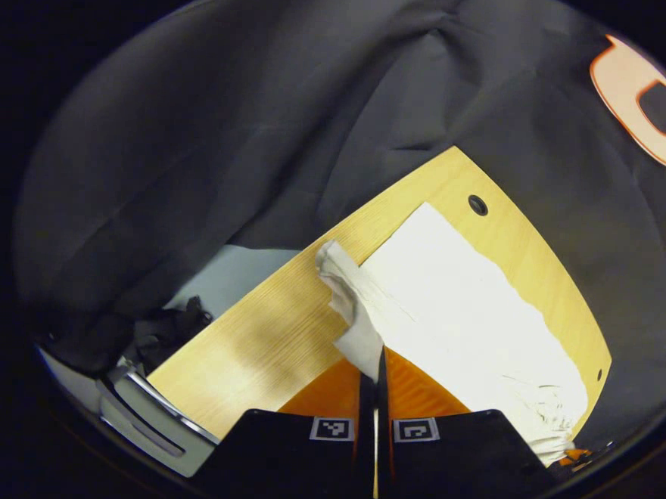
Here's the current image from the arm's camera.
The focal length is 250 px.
Input: Camera-wise, pixel x=381, y=69 or pixel x=281, y=157, which is closer?
a. pixel x=281, y=157
b. pixel x=381, y=69
Output: b
Input: Camera-wise, pixel x=502, y=155 or pixel x=194, y=309, which is closer?
a. pixel x=194, y=309
b. pixel x=502, y=155
Output: b
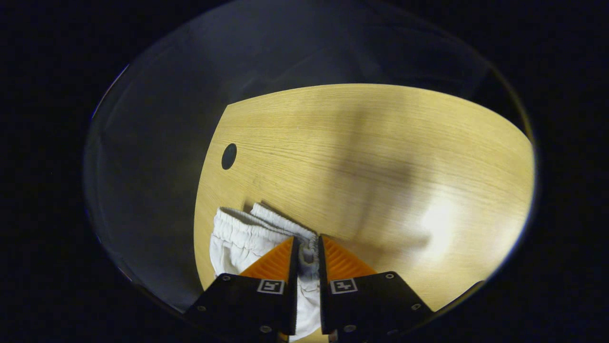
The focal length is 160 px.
Input: Camera-wise, pixel x=244, y=170 or pixel x=329, y=171, which is closer?
a. pixel x=244, y=170
b. pixel x=329, y=171
Output: b
Input: Camera-wise, pixel x=233, y=257 or pixel x=288, y=108, which is closer?
a. pixel x=233, y=257
b. pixel x=288, y=108
Output: a
